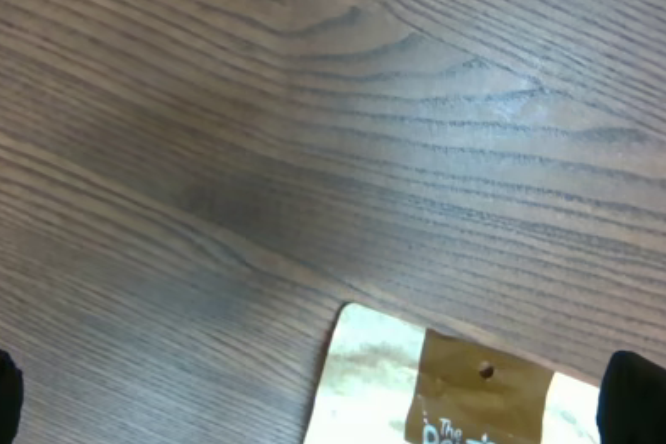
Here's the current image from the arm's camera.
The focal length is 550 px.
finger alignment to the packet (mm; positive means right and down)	[+74, +157]
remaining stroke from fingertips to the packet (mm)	131
